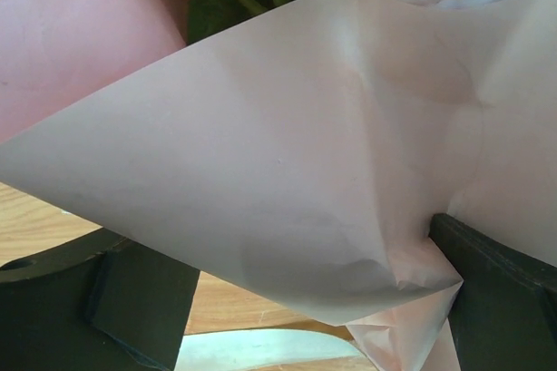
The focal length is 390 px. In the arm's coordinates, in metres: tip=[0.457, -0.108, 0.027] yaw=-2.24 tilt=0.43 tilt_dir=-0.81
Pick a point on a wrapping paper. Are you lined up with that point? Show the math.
Wrapping paper: at (268, 150)
Where the gripper would land: (315, 216)
Offset right in the picture ≈ -0.014 m
Offset up in the picture ≈ 0.043 m
Picture right, in the arm's axes = (cos(yaw), sin(yaw)) = (cos(-2.24), sin(-2.24)) = (-0.620, -0.784)
Picture up, in the arm's axes = (-sin(yaw), cos(yaw)) = (0.784, -0.620)
Move = offset right · picture right + offset up · picture up = -0.014 · (-0.620, -0.784) + 0.043 · (0.784, -0.620) = (0.042, -0.016) m
New position = tip + move = (0.457, -0.108) + (0.042, -0.016) = (0.499, -0.124) m
Distance to move = √(0.042² + (-0.016)²) = 0.045 m
Lined up (within 0.02 m)? 0.045 ≥ 0.02, so no
